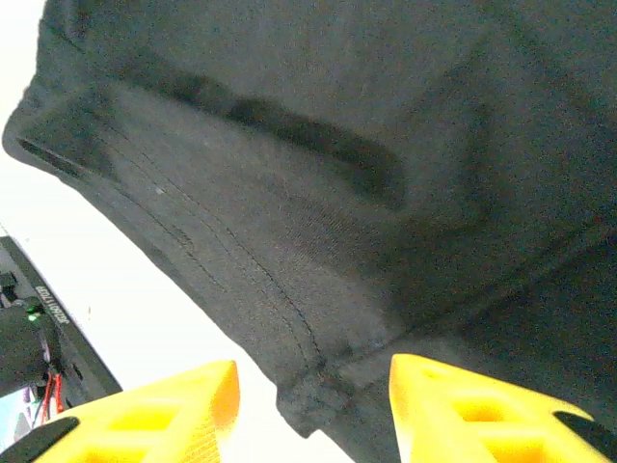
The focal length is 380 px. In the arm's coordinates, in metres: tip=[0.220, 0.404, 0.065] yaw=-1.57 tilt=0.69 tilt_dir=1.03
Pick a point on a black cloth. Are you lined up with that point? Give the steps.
Black cloth: pixel (367, 180)
Going straight down, the gripper lands at: (382, 325)
Gap right in the image ≈ -0.003 m
Gap up in the image ≈ 0.048 m
Image right, in the arm's axes = (cos(yaw), sin(yaw)) = (cos(-1.57), sin(-1.57)) = (0.001, -1.000)
Image up, in the arm's axes = (-sin(yaw), cos(yaw)) = (1.000, 0.001)
Move = gap right × image right + gap up × image up = -0.003 × (0.001, -1.000) + 0.048 × (1.000, 0.001) = (0.048, 0.003) m
New position = tip + move = (0.220, 0.404) + (0.048, 0.003) = (0.268, 0.407) m
Length of the move = √(0.048² + 0.003²) = 0.048 m
Lined up (within 0.02 m)? 0.048 ≥ 0.02, so no
